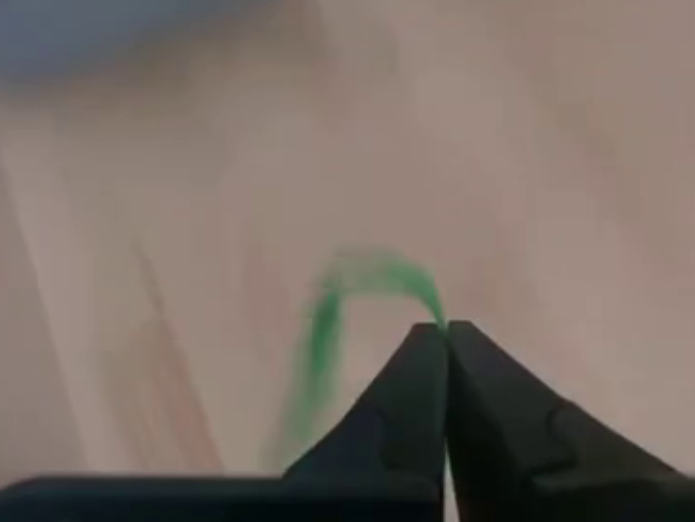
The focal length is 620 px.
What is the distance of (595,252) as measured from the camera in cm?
25.0

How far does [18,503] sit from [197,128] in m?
0.26

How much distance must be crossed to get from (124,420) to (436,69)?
0.650ft

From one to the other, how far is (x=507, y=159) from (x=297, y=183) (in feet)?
0.30

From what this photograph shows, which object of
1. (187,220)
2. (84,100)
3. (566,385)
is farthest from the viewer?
(84,100)

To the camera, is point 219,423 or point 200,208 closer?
point 219,423

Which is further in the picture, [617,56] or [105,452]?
[617,56]

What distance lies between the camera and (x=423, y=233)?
256 mm

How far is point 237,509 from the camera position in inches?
1.38

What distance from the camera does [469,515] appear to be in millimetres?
80

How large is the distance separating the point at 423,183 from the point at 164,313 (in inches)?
4.66

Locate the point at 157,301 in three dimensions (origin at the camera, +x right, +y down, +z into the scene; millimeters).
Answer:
(-76, 16, 251)

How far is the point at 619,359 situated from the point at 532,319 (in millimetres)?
36

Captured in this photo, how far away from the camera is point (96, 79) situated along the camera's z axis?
29.1cm

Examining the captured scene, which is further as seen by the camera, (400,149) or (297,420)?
(400,149)

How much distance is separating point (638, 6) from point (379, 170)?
15.2cm

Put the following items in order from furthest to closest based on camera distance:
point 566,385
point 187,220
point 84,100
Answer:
point 84,100
point 187,220
point 566,385

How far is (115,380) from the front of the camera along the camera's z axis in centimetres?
24.1

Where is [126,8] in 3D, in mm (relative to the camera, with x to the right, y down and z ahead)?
(-103, -118, 296)

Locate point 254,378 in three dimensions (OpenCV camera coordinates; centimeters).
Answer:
(-3.5, 4.5, 23.9)

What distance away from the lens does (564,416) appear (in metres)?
0.07

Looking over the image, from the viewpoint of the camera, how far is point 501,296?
0.24 metres

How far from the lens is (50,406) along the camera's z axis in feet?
0.79
